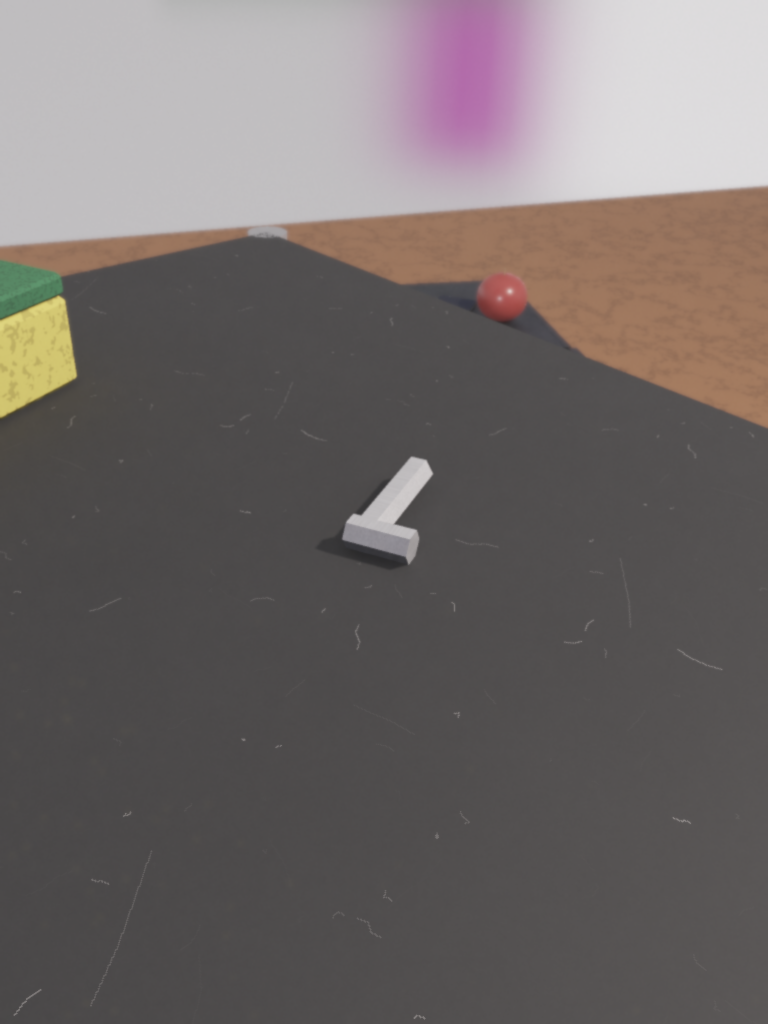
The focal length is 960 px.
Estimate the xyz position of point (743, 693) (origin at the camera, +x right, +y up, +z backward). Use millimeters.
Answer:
(65, -33, -173)

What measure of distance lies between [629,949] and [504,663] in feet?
0.192

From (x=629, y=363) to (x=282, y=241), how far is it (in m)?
3.225

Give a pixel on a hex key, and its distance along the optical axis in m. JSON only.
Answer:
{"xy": [385, 513], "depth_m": 0.210}

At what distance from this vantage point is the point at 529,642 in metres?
0.184

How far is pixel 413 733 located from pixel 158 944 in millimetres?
53

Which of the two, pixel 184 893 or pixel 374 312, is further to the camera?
pixel 374 312

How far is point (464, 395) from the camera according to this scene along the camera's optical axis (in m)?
0.275

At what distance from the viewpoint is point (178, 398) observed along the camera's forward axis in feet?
0.880

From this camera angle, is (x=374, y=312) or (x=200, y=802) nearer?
(x=200, y=802)

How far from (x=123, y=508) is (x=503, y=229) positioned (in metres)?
4.875

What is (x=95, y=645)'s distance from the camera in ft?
0.588

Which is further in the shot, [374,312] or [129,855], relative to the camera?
[374,312]

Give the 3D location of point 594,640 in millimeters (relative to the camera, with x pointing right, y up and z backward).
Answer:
(41, -25, -185)

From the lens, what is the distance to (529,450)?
0.248 m

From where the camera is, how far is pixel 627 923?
0.133m

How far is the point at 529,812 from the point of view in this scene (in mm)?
149

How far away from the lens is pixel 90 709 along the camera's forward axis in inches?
6.51
